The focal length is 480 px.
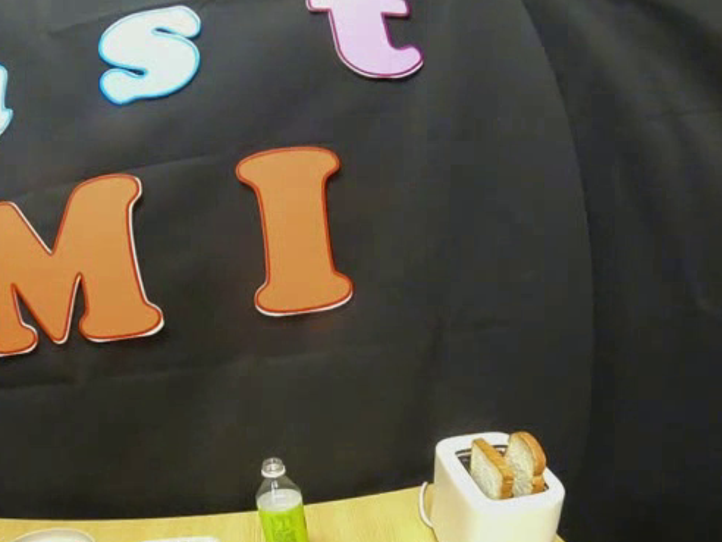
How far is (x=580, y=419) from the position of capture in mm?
837

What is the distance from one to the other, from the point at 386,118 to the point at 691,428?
77.6cm

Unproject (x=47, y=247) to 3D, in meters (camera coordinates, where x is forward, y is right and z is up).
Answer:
(0.658, -0.515, 0.067)

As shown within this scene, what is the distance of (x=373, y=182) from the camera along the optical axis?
75.7 centimetres

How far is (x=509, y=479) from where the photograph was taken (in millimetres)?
432

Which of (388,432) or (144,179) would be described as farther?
(388,432)

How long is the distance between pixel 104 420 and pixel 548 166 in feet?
3.138

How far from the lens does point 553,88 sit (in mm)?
835

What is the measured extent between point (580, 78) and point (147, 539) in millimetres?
1253

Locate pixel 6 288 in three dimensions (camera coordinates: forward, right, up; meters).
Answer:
(0.643, -0.606, -0.006)

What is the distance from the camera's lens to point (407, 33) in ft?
2.546

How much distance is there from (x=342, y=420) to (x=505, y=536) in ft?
1.304

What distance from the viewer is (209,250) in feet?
2.332

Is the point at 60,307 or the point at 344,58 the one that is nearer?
the point at 60,307

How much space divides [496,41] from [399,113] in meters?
0.312

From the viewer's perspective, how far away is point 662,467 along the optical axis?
63.6 centimetres

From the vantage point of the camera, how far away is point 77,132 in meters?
0.666

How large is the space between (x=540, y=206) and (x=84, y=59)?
87.4cm

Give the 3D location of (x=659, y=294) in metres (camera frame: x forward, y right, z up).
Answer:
(0.690, 0.517, -0.018)

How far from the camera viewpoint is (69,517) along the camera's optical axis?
2.154 feet
